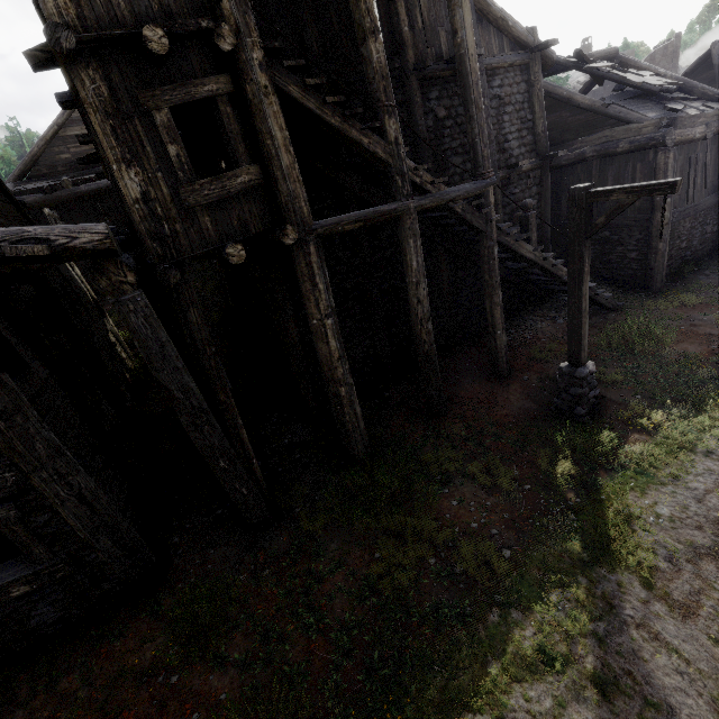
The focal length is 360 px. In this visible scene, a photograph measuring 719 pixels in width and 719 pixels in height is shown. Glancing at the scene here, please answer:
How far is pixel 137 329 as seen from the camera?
512 cm

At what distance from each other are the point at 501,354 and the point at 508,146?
6512 millimetres

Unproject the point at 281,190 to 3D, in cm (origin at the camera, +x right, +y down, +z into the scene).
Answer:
(-130, -282, 599)

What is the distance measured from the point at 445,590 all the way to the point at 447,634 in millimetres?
568

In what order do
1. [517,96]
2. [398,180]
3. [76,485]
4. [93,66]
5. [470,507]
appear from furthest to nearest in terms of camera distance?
[517,96] → [398,180] → [470,507] → [76,485] → [93,66]

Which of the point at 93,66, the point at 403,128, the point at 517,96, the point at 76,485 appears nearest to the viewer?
the point at 93,66

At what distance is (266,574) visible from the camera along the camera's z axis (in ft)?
19.3

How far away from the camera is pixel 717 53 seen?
1841 centimetres

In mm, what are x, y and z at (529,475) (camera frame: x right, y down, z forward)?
(3216, 2197, 6793)

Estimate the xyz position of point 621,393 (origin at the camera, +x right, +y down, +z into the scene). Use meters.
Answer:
(6.24, 0.82, 8.55)

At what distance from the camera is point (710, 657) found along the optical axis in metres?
3.93

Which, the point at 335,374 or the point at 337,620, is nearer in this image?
the point at 337,620

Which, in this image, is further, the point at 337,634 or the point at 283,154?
the point at 283,154

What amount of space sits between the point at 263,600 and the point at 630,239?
15.8 metres

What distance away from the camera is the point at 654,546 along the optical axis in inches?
199

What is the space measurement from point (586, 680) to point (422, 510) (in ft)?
9.18

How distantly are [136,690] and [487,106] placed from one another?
562 inches

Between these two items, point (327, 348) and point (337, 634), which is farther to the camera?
point (327, 348)

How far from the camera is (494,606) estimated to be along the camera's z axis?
16.0 feet

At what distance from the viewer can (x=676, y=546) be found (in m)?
5.03

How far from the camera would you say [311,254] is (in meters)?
6.45

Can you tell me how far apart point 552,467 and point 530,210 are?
20.8 ft

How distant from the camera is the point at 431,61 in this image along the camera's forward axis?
9.24 metres
